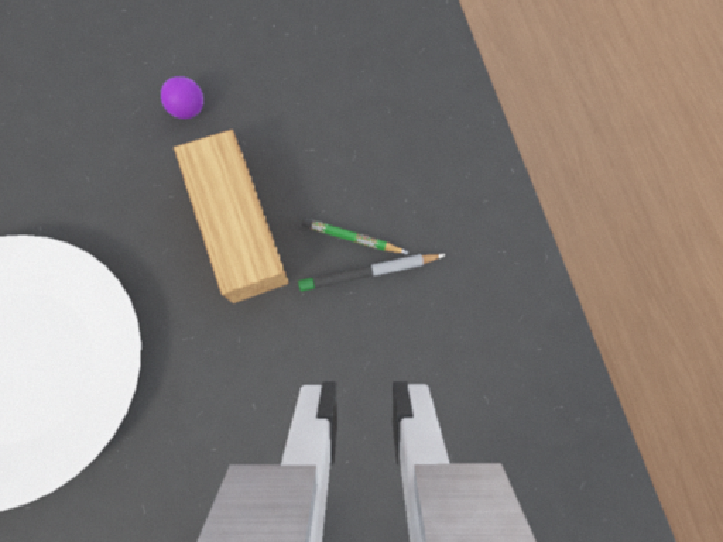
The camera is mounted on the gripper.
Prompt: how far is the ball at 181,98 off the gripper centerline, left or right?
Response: left by 176 millimeters

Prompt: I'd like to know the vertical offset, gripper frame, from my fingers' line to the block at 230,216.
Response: up by 37 millimeters

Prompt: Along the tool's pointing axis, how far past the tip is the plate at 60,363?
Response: 217 millimeters

